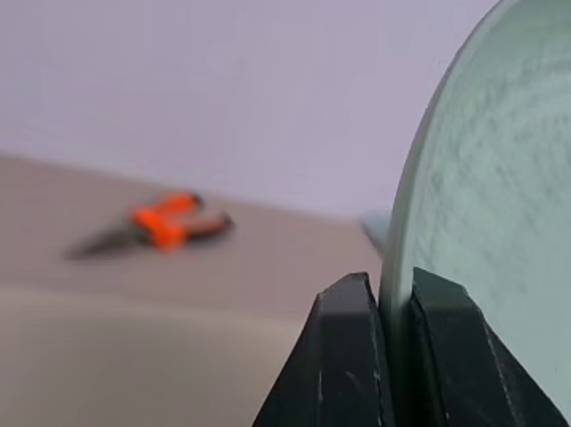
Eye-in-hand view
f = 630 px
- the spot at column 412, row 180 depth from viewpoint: 9.4 centimetres.
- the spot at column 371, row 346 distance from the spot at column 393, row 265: 1.8 centimetres.
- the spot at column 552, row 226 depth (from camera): 14.1 centimetres.
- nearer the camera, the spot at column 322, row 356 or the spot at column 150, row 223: The spot at column 322, row 356.
